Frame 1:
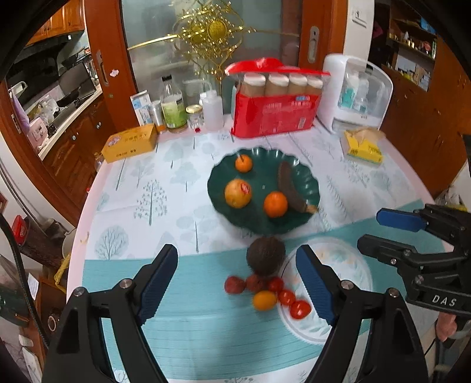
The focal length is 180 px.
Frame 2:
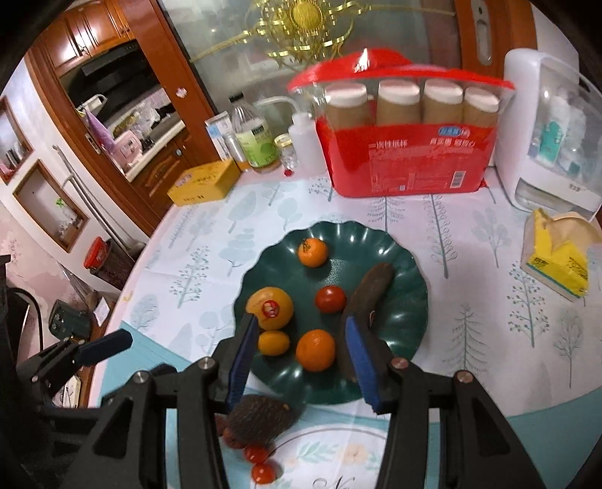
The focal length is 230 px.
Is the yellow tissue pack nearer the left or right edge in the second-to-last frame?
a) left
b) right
b)
